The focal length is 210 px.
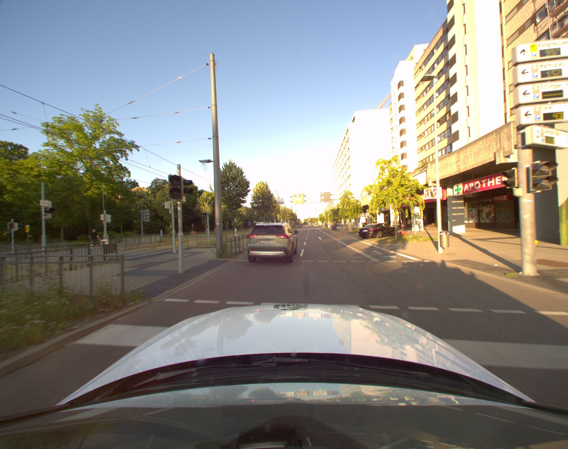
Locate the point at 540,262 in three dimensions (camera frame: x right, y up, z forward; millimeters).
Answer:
(8844, -1353, 7452)

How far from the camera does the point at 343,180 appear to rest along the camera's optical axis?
255ft

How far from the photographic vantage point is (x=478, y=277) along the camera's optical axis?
627cm

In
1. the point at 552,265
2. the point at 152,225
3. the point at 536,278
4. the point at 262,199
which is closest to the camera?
the point at 536,278

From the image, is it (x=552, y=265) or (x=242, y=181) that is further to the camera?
(x=242, y=181)

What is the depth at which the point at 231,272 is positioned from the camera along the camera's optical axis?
288 inches

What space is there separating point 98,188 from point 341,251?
38.0m

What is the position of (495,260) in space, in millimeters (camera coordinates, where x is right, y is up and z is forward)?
(7980, -1410, 8159)

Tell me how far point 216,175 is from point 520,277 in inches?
458

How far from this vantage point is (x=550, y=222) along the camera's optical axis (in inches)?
477

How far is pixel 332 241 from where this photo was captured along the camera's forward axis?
20.2 m

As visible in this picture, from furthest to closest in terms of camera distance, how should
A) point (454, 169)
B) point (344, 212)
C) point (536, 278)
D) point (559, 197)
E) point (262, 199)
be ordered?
point (344, 212), point (262, 199), point (454, 169), point (559, 197), point (536, 278)

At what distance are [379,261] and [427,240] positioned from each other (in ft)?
31.3

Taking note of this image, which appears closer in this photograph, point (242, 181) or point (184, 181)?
point (184, 181)

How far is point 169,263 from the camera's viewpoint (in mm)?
9115

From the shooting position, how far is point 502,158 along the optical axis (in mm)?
12305

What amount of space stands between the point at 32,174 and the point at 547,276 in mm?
47536

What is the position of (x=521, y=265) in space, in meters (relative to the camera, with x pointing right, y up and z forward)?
(6.73, -1.21, 6.12)

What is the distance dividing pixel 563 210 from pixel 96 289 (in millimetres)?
17962

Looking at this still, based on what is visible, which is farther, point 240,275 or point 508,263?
point 508,263

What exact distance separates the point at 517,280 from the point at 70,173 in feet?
146

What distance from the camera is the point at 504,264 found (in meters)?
7.43

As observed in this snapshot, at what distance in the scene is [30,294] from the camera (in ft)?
13.2
